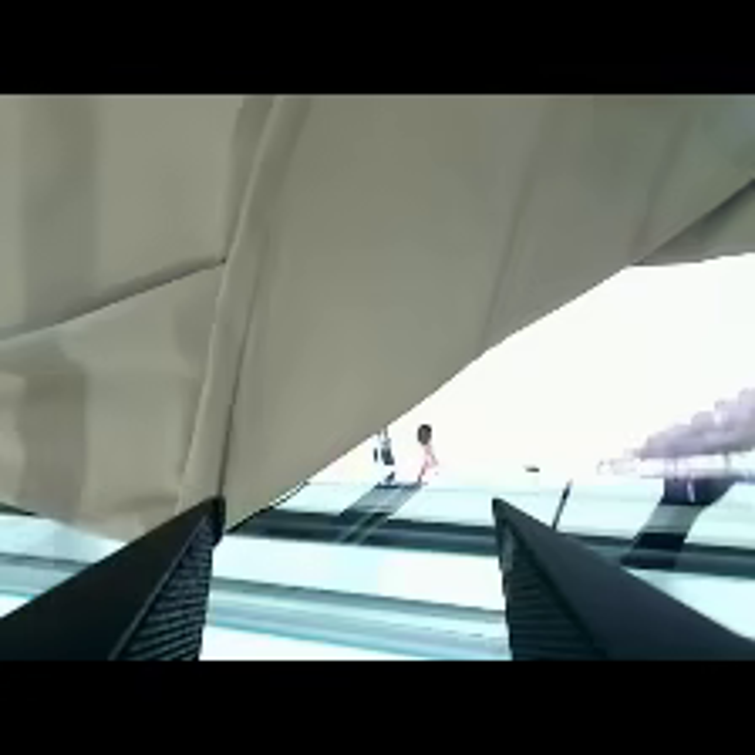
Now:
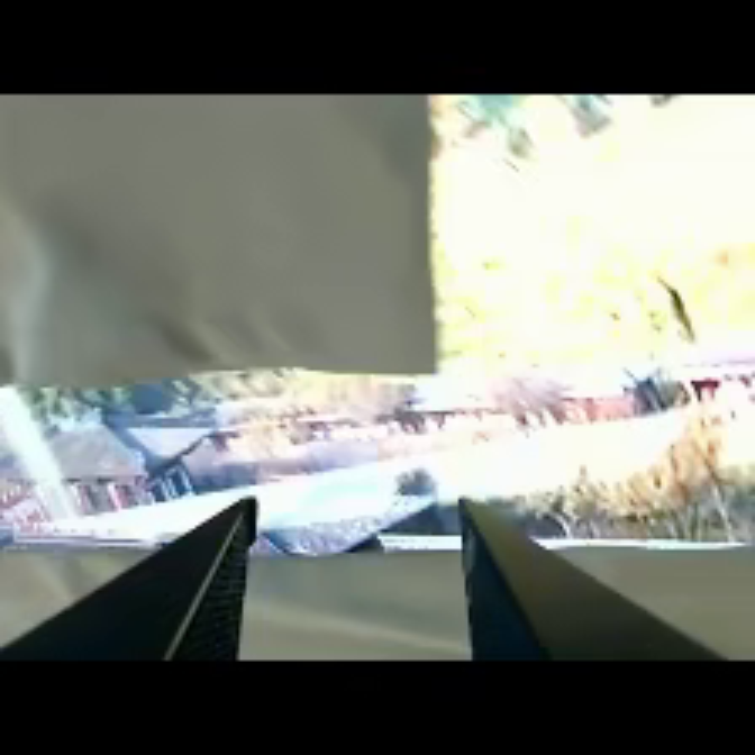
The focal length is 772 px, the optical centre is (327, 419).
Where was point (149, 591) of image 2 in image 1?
on the gripper
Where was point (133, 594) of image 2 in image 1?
on the gripper
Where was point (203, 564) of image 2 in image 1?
on the gripper
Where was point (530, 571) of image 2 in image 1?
on the gripper
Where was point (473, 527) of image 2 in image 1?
on the gripper
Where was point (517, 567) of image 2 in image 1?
on the gripper
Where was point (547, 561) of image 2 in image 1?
on the gripper
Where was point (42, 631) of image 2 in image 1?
on the gripper
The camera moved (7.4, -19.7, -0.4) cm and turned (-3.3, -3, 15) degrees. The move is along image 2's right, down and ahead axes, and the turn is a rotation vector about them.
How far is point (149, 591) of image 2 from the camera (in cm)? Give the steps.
Same point in image 1: it moves with the camera, so can't triangulate
Estimated depth ≈ 12.0 cm
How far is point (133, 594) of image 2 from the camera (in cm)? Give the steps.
Same point in image 1: it moves with the camera, so can't triangulate
Estimated depth ≈ 11.8 cm
